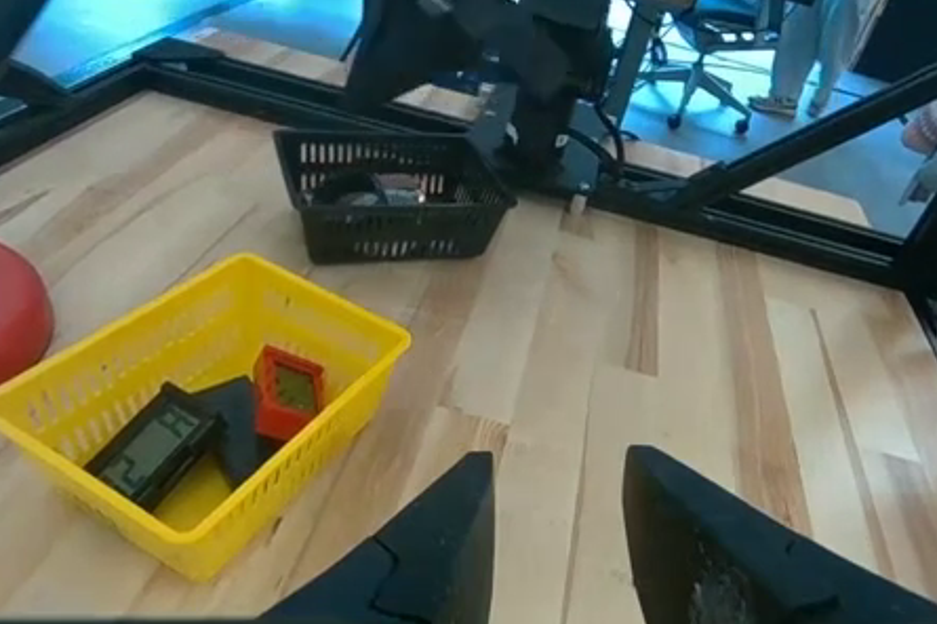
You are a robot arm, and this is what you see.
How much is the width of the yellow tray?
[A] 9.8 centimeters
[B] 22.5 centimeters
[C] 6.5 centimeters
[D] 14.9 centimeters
[D]
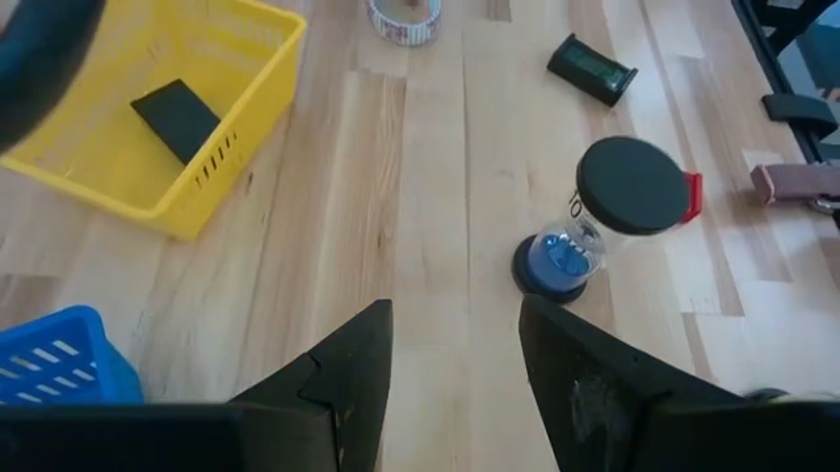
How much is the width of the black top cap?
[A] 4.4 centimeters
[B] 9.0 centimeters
[A]
